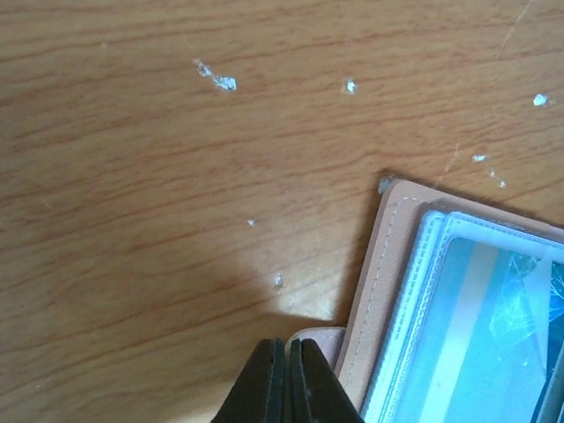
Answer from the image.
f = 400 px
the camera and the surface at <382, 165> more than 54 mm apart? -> yep
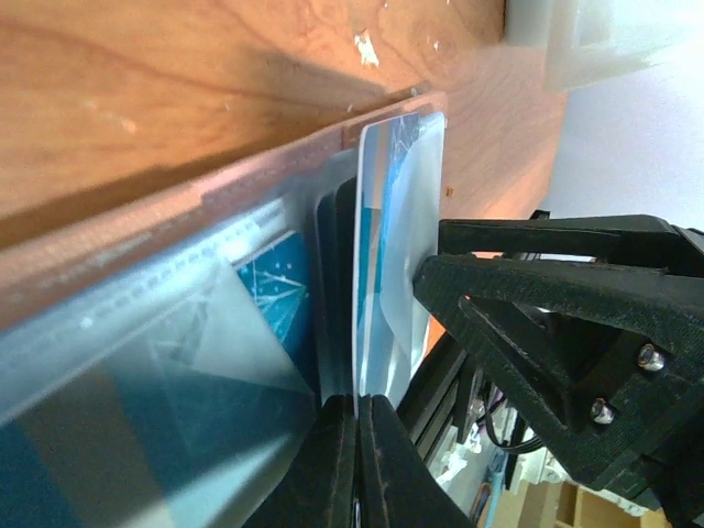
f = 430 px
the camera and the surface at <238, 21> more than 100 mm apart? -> nope
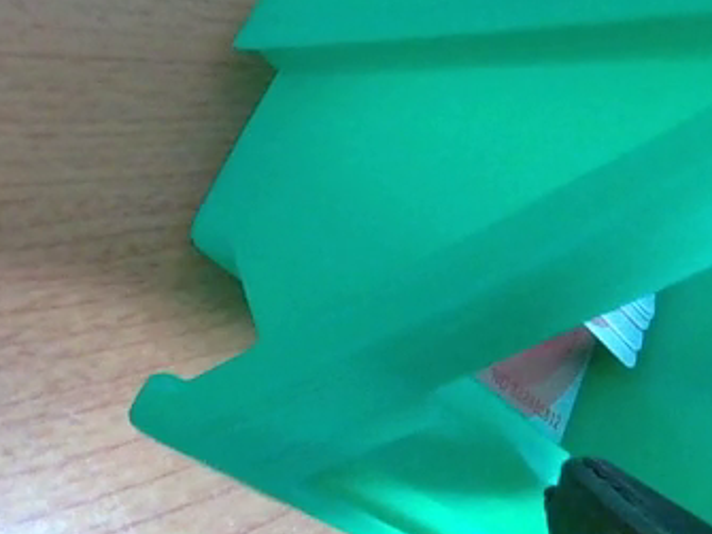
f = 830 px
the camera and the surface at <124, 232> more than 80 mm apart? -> yep
